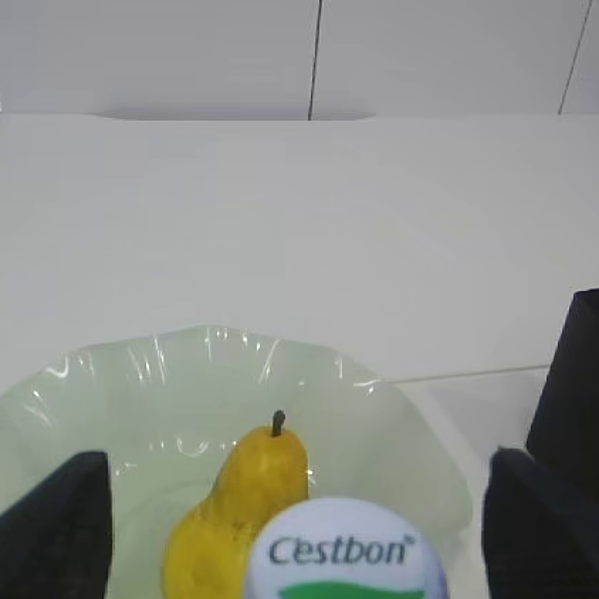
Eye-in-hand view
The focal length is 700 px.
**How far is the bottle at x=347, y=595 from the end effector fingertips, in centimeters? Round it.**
Approximately 2 centimeters.

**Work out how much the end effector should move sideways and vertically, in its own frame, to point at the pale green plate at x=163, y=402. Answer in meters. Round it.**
Left by 0.07 meters, down by 0.10 meters.

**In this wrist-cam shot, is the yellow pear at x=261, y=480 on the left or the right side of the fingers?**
Left.

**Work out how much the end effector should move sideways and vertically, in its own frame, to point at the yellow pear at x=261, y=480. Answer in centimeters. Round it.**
Left by 1 centimeter, down by 8 centimeters.

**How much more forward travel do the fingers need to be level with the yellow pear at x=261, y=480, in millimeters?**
Approximately 116 millimeters.

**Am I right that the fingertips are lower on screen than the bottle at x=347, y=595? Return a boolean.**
False.

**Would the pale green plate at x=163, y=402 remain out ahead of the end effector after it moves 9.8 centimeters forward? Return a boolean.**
True

